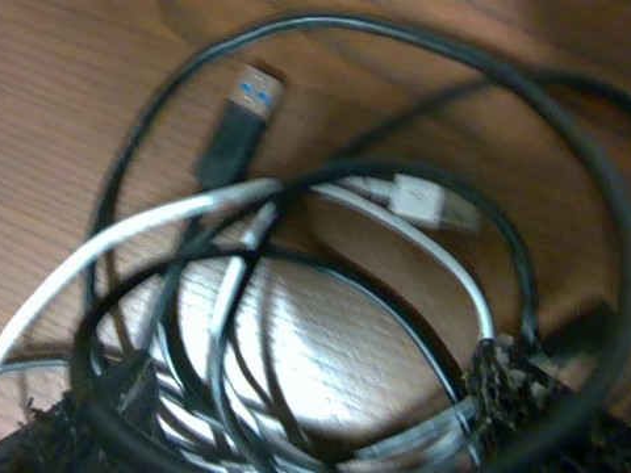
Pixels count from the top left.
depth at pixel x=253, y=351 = 14.7 cm
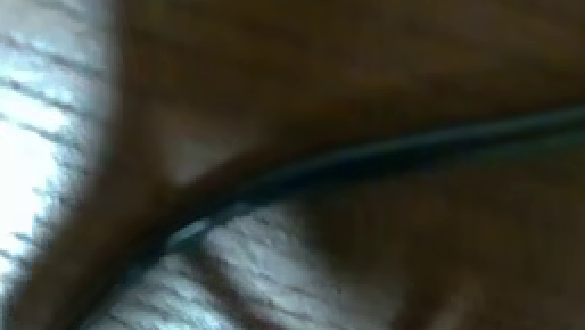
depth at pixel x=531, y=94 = 8.8 cm
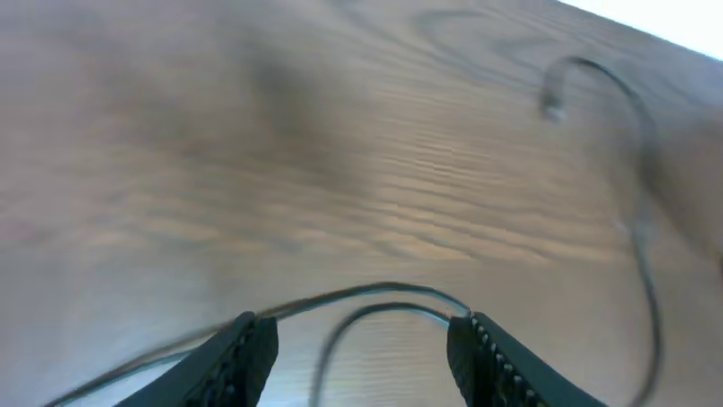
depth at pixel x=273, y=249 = 28.2 cm
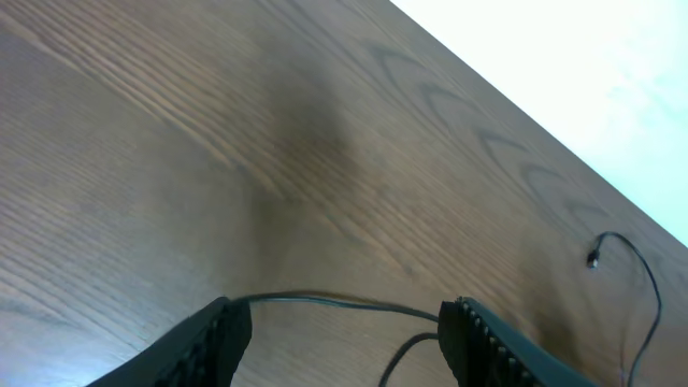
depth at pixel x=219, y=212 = 33.8 cm
